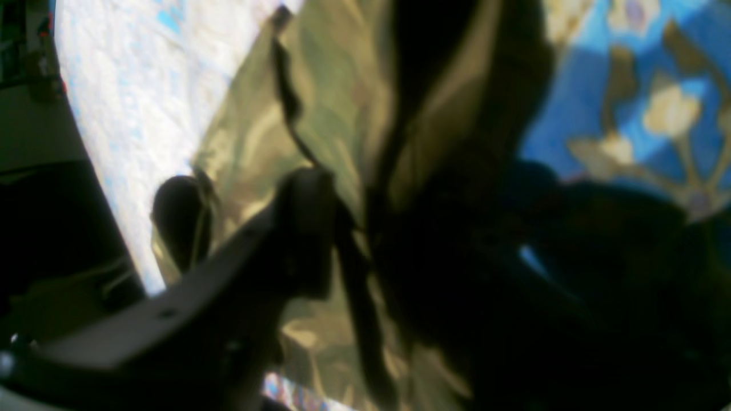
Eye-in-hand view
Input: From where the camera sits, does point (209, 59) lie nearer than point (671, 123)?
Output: no
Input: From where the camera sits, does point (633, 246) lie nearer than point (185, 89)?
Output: yes
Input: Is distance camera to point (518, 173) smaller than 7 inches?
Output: yes
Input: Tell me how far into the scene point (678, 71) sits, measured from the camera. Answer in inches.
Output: 3
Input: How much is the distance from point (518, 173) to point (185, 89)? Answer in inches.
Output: 11
